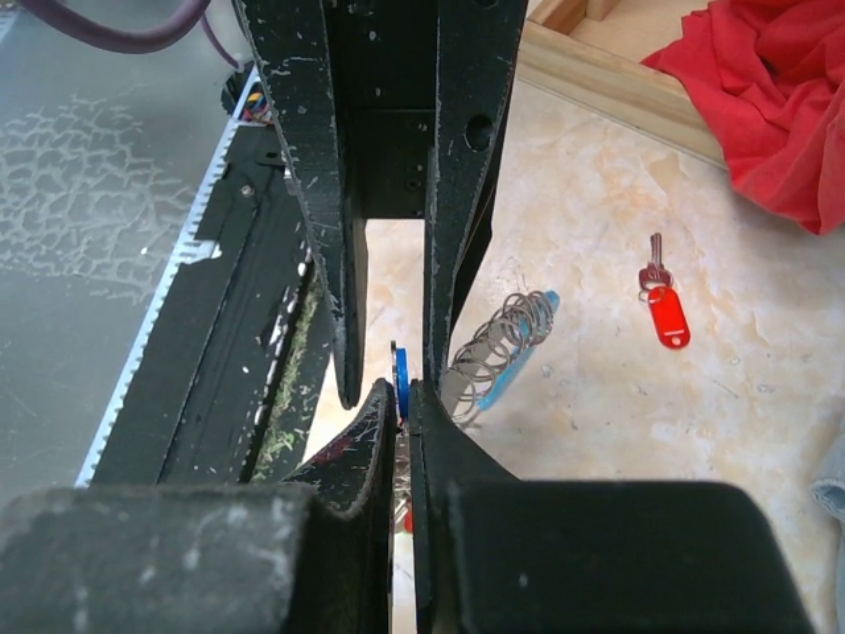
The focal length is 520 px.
The red key located at (x=664, y=303) sits 11.8 inches from the gripper's fingertips.
For the fingertips to be even with the grey-blue garment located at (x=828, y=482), the arm must advance 1.2 inches.
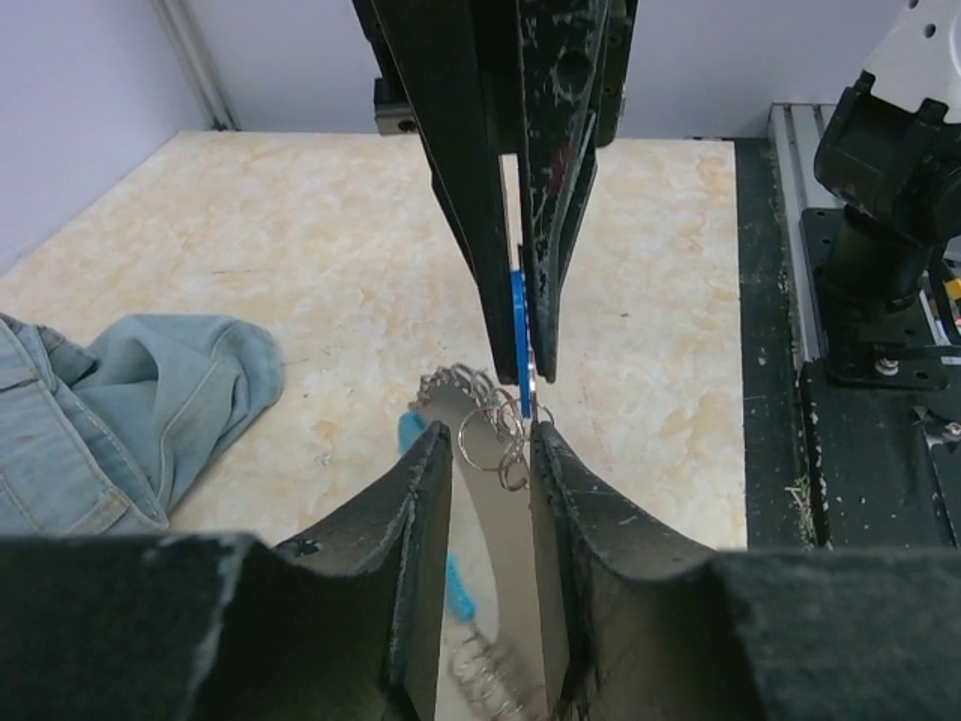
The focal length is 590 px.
The grey-blue garment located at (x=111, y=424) sits 13.9 inches from the gripper's fingertips.
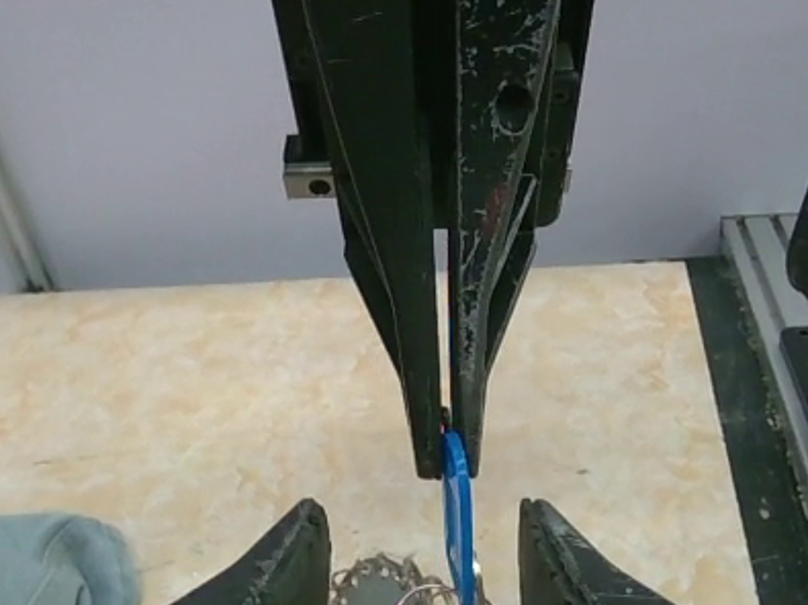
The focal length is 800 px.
The grey-blue garment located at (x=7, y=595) sits 12.1 inches from the gripper's fingertips.
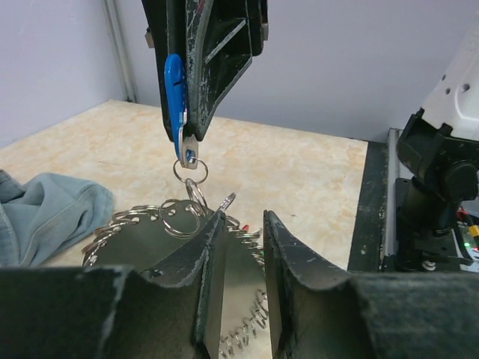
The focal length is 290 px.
The grey-blue garment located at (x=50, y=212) sits 12.4 inches from the gripper's fingertips.
